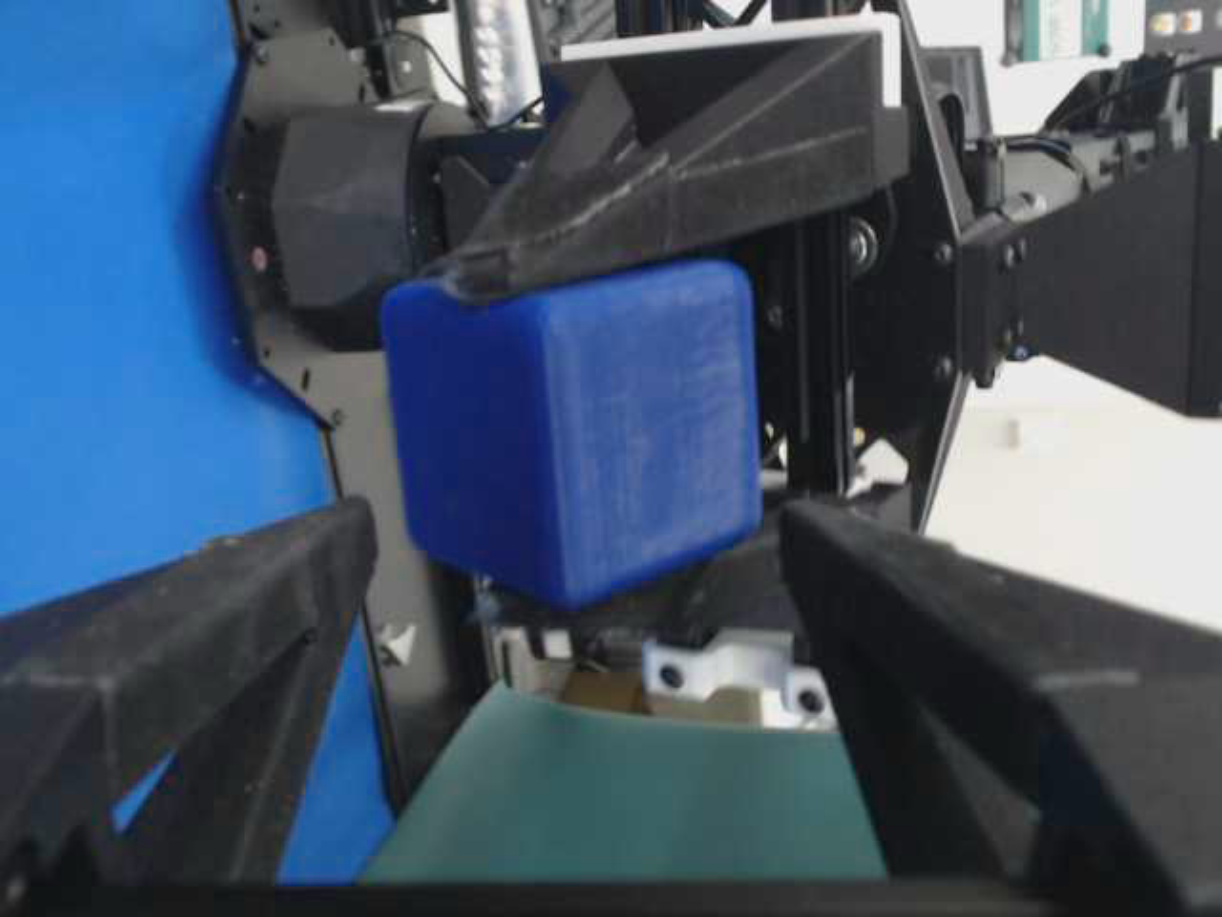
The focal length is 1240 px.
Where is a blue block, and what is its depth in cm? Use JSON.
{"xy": [579, 430], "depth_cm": 14.3}
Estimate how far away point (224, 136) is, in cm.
57.6
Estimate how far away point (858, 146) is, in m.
0.18
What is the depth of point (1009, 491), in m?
3.04
